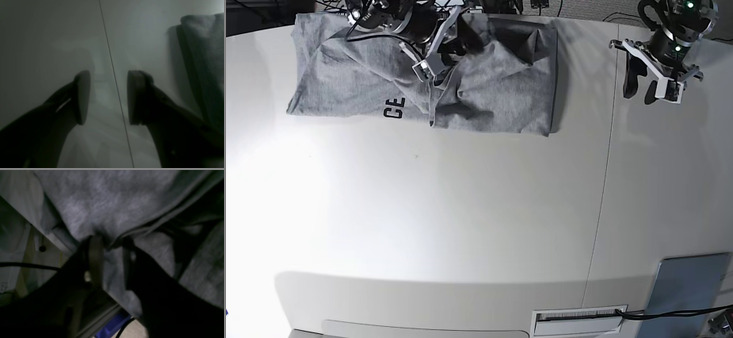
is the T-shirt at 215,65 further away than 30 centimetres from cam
no

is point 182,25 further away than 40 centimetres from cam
no

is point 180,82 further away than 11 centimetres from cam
yes

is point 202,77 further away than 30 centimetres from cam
no

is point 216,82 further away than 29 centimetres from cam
no

